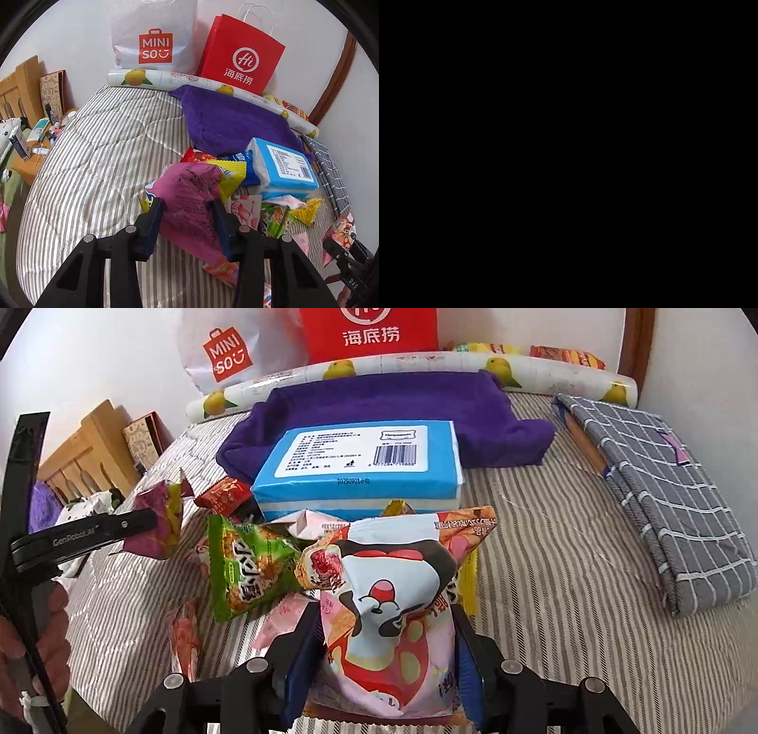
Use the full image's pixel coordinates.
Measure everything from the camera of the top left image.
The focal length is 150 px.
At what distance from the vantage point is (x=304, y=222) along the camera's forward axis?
0.190m

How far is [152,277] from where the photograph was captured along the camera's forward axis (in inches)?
4.60

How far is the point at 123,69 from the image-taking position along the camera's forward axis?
0.987 feet

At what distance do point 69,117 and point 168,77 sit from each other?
36.9 centimetres

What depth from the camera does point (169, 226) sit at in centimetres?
11.6

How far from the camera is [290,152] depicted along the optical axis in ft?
0.742

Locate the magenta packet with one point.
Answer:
[190,190]

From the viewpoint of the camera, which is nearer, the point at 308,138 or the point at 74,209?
the point at 74,209

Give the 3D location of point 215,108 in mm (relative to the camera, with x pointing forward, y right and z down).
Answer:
(353, 73, -145)

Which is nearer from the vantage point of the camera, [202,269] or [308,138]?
[202,269]

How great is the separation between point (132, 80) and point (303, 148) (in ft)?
1.930

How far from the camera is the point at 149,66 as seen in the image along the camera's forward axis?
314 mm

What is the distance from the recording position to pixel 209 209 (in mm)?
112

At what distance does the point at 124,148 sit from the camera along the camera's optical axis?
21.4 cm

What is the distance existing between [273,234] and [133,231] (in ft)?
0.523

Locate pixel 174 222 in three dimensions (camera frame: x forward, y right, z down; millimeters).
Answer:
(114, -10, 48)

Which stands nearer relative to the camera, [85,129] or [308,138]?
[85,129]

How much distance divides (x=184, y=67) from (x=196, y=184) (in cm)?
36.3
